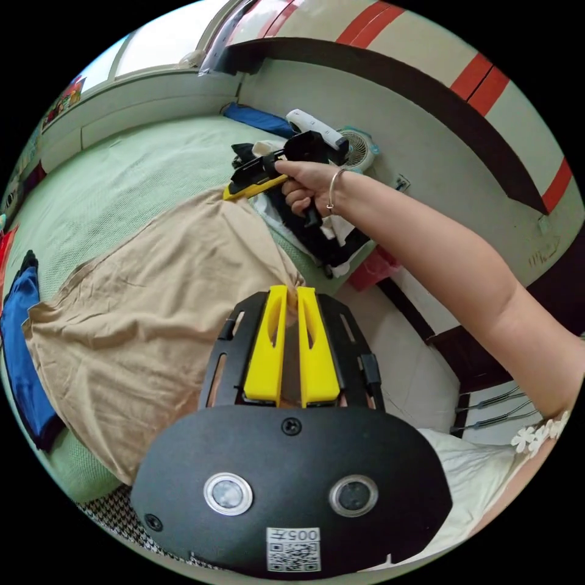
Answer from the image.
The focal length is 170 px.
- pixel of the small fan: column 359, row 149
